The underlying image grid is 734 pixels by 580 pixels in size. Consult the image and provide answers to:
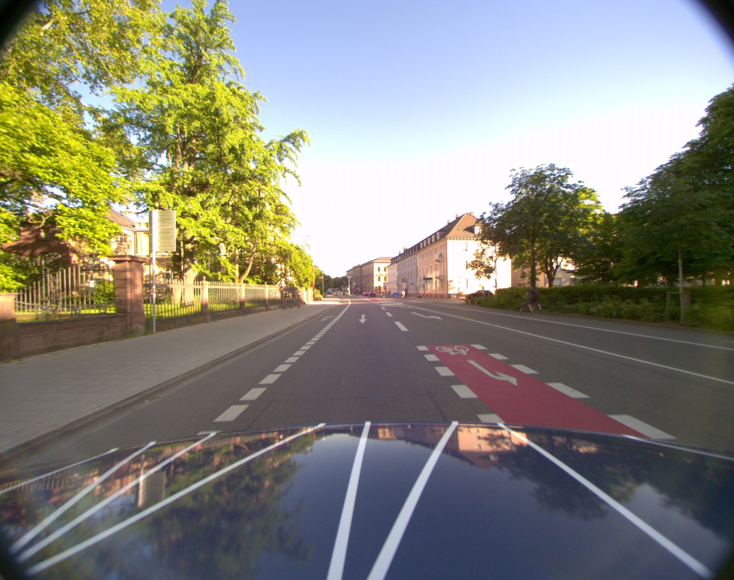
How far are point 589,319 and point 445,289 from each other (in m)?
35.5

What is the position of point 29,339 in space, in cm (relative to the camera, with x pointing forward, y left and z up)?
(620, 815, -112)

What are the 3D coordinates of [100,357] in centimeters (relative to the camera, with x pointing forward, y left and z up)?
(663, 691, -167)

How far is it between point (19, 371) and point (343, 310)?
19.0 metres

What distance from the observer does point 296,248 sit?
86.1ft

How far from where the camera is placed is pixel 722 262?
14.0 metres

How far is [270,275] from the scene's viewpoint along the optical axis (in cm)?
3096

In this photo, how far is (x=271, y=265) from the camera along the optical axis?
2844 cm

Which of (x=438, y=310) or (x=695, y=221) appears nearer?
(x=695, y=221)

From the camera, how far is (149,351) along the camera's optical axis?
24.1 feet

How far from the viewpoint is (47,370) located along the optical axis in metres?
5.60

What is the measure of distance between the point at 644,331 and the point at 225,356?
14889mm

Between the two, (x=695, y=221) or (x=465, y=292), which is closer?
(x=695, y=221)

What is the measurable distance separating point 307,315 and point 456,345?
12.7 metres

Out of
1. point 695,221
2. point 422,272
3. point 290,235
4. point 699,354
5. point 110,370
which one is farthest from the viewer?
point 422,272

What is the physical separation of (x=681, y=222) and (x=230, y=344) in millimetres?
18406

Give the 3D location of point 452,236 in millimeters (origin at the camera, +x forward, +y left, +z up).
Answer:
(46617, -15216, 10119)

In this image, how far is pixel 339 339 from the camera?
923cm

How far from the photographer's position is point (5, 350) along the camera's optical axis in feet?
18.8

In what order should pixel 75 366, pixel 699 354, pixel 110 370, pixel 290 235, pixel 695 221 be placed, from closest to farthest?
pixel 110 370
pixel 75 366
pixel 699 354
pixel 695 221
pixel 290 235

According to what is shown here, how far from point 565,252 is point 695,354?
1306 centimetres

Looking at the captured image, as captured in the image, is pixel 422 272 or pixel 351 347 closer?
pixel 351 347

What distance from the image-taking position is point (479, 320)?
44.0 feet
